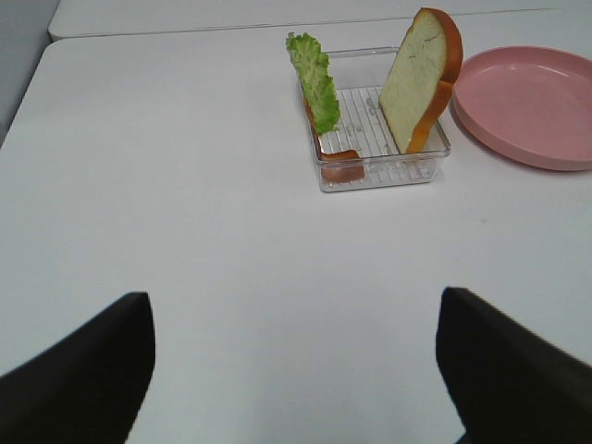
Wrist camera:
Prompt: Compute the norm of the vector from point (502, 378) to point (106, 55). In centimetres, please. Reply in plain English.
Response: They're about 66.5 cm apart.

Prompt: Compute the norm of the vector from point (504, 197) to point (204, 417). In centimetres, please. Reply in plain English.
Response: They're about 35.1 cm apart.

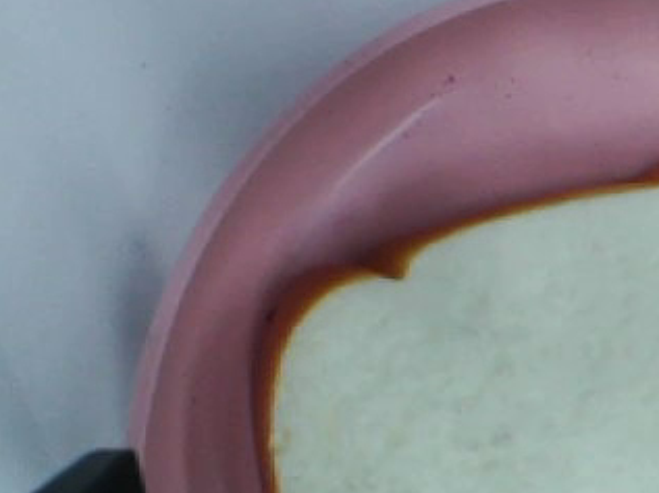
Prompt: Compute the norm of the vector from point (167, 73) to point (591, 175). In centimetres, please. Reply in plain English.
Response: They're about 9.6 cm apart.

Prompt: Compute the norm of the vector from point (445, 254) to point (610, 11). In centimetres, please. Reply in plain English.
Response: They're about 6.3 cm apart.

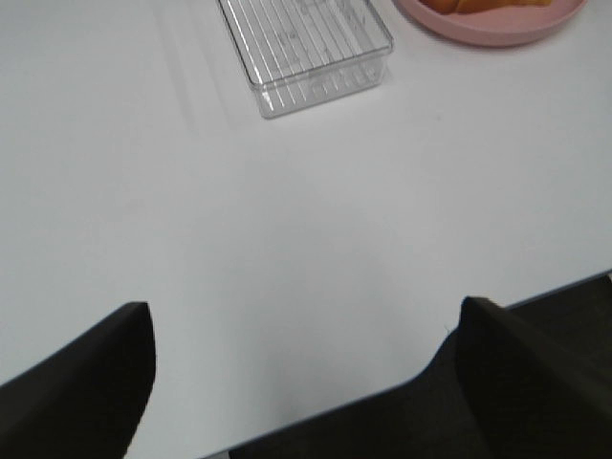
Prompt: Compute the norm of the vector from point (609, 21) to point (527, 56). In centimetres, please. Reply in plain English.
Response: They're about 10.4 cm apart.

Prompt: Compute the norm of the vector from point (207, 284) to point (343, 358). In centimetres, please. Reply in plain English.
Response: They're about 11.8 cm apart.

